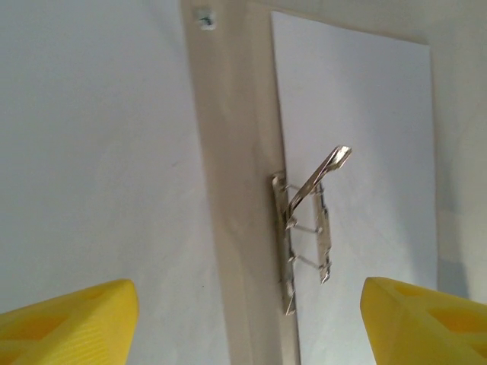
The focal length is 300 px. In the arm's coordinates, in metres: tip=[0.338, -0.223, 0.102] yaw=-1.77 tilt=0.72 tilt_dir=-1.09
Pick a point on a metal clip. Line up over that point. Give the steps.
Metal clip: at (322, 232)
Spot straight below the gripper: (164, 245)
Error right in the image ≈ 0.124 m
Error up in the image ≈ -0.008 m, after correcting for the viewing angle (in raw pixels, the point is above the landing spot)
Image right, in the arm's axes = (cos(yaw), sin(yaw)) = (cos(-1.77), sin(-1.77)) = (-0.198, -0.980)
Image up, in the arm's axes = (-sin(yaw), cos(yaw)) = (0.980, -0.198)
Move = error right × image right + error up × image up = 0.124 × (-0.198, -0.980) + (-0.008) × (0.980, -0.198) = (-0.032, -0.120) m
New position = tip + move = (0.338, -0.223) + (-0.032, -0.120) = (0.306, -0.343) m
Length of the move = √((-0.032)² + (-0.120)²) = 0.124 m
Lined up already (within 0.02 m)? 0.124 ≥ 0.02, so no
